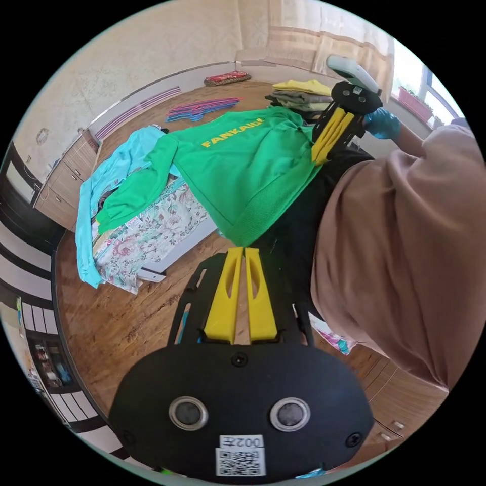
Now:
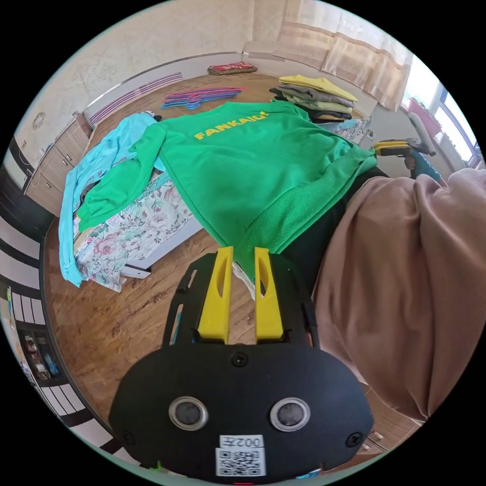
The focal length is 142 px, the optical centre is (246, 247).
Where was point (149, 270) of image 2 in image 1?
[164, 273]
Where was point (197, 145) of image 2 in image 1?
[206, 151]
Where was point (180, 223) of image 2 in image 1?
[193, 225]
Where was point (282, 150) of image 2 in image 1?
[280, 150]
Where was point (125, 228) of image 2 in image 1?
[143, 230]
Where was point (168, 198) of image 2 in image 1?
[182, 201]
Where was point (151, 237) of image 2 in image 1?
[166, 239]
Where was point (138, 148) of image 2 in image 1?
[153, 157]
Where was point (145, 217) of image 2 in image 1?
[161, 219]
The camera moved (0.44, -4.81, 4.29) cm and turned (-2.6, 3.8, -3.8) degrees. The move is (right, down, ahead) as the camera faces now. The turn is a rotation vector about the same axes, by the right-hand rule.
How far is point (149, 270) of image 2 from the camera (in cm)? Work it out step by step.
Match in image 1: (164, 273)
Lens distortion: too large to triangulate
Depth by eye ≈ 83.8 cm
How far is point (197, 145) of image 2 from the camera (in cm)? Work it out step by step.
Match in image 1: (206, 151)
Lens distortion: too large to triangulate
Depth by eye ≈ 35.8 cm
